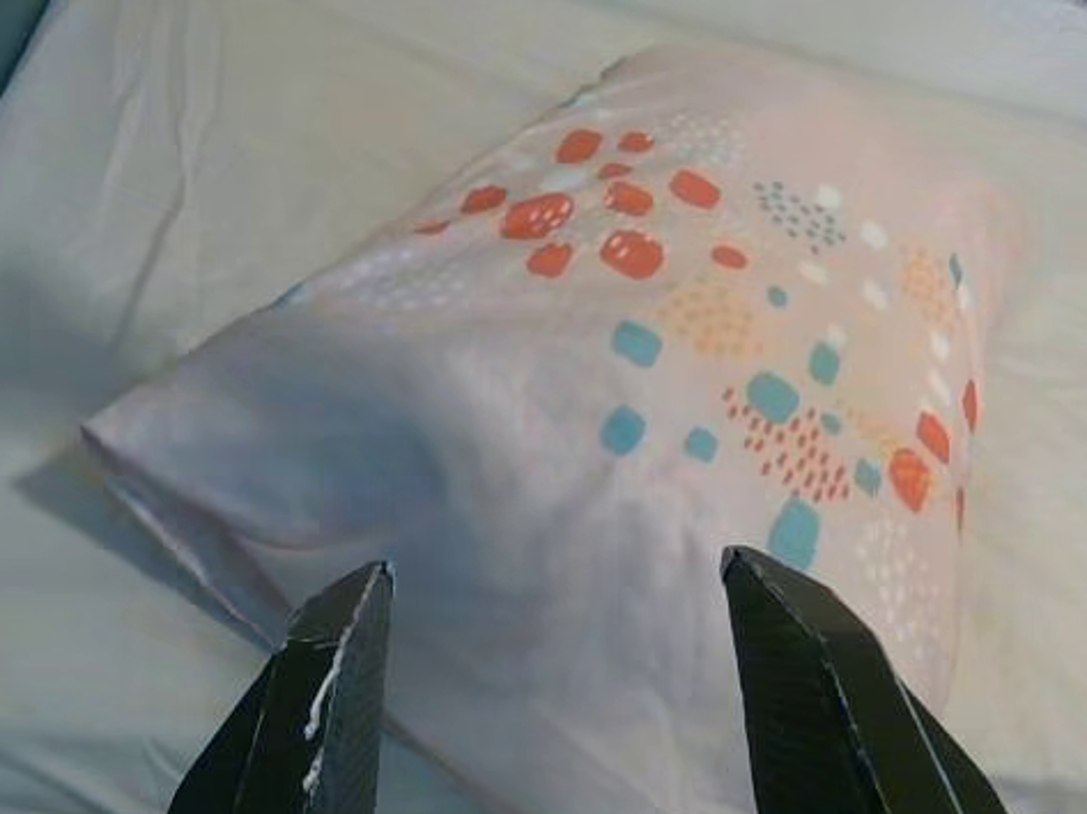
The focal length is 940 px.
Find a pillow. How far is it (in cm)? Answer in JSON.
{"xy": [679, 329], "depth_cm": 44.6}
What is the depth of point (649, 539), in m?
0.39
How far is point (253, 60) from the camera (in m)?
0.76
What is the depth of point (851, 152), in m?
0.59
